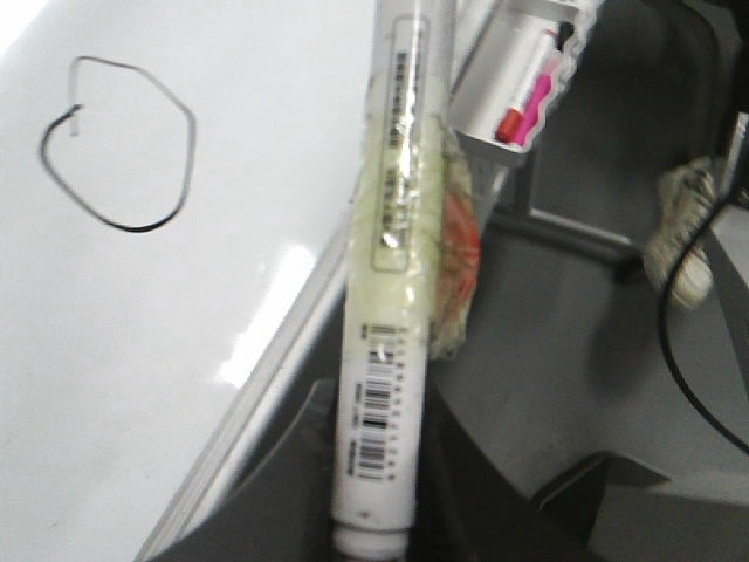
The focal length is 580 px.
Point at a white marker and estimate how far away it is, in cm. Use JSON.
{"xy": [396, 223], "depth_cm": 9.1}
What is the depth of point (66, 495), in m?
0.237
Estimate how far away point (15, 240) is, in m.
0.247
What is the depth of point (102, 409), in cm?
24.9
